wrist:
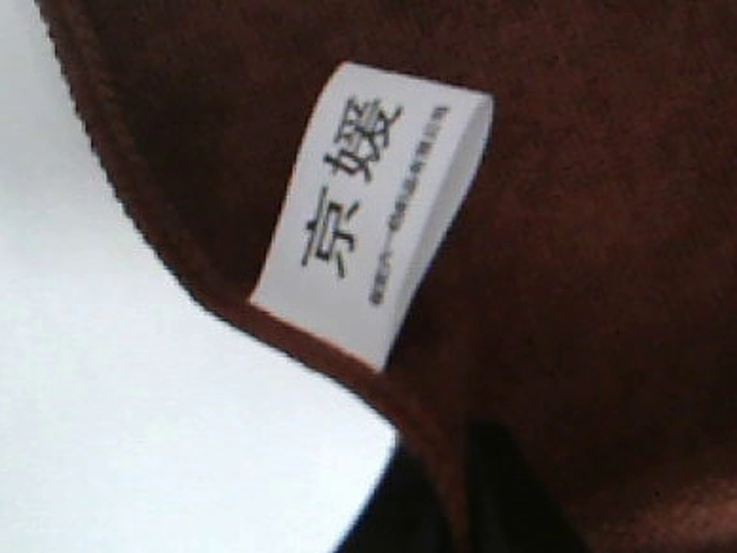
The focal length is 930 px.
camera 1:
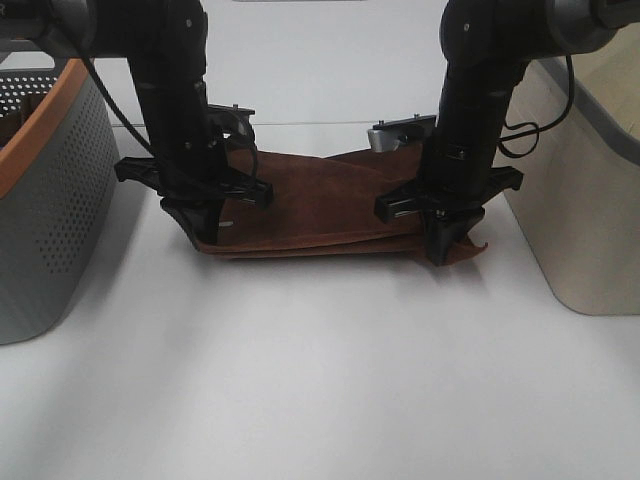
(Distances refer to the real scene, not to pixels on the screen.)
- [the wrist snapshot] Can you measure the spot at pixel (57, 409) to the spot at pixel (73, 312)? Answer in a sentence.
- That's roughly 2.1 centimeters.
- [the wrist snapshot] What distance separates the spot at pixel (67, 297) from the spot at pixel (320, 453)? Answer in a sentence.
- I get 5.6 centimeters.
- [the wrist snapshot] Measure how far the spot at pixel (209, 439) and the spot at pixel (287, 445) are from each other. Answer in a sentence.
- It comes to 1.5 centimeters.
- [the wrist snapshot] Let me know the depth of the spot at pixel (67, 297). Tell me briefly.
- 17.2 centimeters from the camera.
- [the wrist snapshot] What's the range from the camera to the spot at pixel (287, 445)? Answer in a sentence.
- I'd estimate 18.6 centimeters.
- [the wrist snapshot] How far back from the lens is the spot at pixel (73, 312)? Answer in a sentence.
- It's about 17.4 centimeters away.
